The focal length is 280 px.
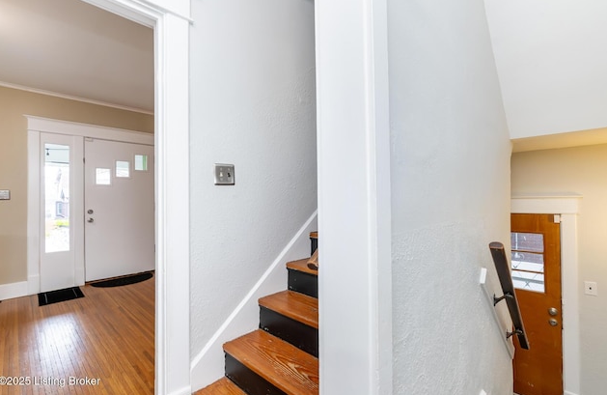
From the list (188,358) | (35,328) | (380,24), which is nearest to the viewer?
(380,24)

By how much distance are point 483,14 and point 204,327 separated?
88.3 inches

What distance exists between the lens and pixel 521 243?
3.02 m

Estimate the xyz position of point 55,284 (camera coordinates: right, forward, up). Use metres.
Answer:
(-3.02, 3.46, -1.06)

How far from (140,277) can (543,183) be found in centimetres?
495

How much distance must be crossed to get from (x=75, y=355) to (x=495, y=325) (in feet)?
8.94

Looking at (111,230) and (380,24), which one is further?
(111,230)

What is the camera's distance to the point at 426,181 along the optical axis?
2.99 feet

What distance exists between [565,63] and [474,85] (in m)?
0.71

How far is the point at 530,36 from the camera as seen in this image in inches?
62.8

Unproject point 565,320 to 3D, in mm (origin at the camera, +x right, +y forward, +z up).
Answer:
(2562, 2757, -1200)

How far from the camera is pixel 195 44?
53.7 inches

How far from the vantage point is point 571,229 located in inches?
105

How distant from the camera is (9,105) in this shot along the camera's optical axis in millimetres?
3205

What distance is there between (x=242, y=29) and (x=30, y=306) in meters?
3.50

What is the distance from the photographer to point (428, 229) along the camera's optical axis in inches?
36.6

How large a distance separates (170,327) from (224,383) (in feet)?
1.38

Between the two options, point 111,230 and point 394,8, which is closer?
point 394,8

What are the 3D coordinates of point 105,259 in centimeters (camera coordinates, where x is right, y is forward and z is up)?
(-267, 384, -84)

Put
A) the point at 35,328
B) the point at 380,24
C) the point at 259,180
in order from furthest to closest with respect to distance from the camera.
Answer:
the point at 35,328
the point at 259,180
the point at 380,24

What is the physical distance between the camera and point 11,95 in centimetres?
321

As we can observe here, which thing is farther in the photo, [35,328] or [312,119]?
[35,328]

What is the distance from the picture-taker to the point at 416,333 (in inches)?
33.6
